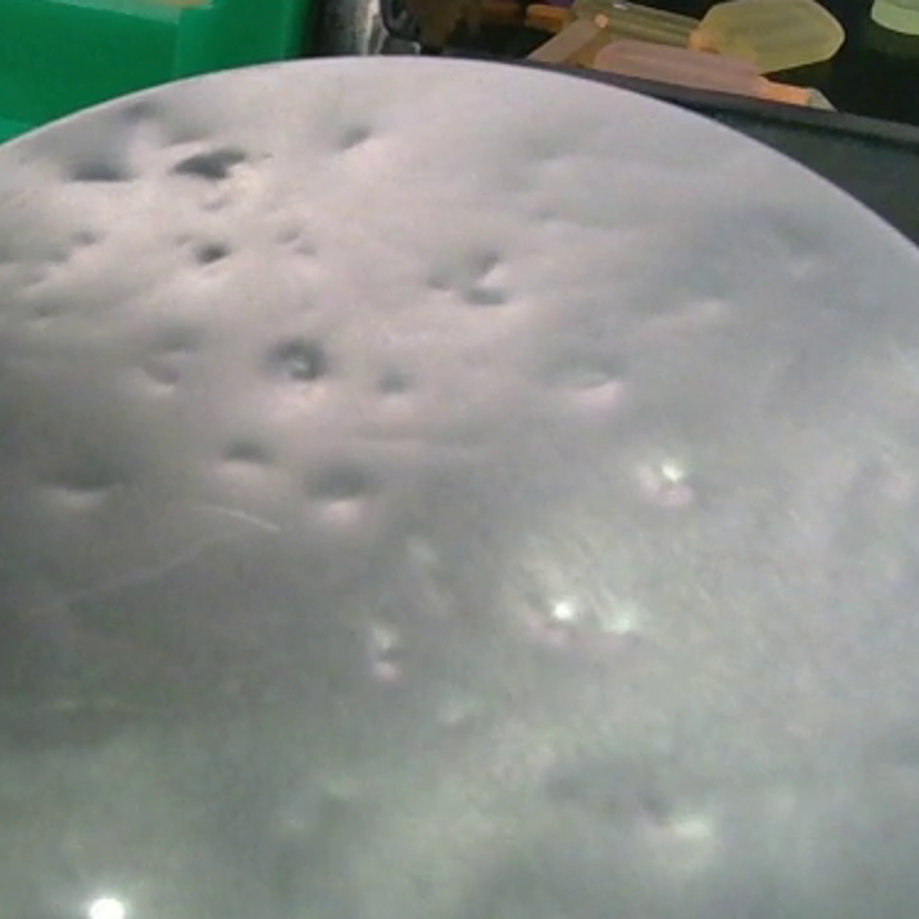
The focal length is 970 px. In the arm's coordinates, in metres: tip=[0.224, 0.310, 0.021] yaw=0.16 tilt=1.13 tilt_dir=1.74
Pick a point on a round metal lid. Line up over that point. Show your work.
Round metal lid: at (482, 562)
Going straight down, the gripper lands at: (355, 766)
Gap right in the image ≈ 0.008 m
Gap up in the image ≈ -0.008 m (measured parallel to the ground, though from here the point appears above the landing spot)
Image right, in the arm's axes = (cos(yaw), sin(yaw)) = (cos(0.16), sin(0.16)) = (0.987, 0.159)
Image up, in the arm's axes = (-sin(yaw), cos(yaw)) = (-0.159, 0.987)
Move = gap right * image right + gap up * image up = 0.008 * (0.987, 0.159) + (-0.008) * (-0.159, 0.987) = (0.009, -0.007) m
Goal = tip + move = (0.224, 0.310) + (0.009, -0.007) = (0.233, 0.303) m
Distance to move = sqrt(0.009^2 + (-0.007)^2) = 0.011 m
Already lined up (within 0.02 m)? 0.011 < 0.02, so yes
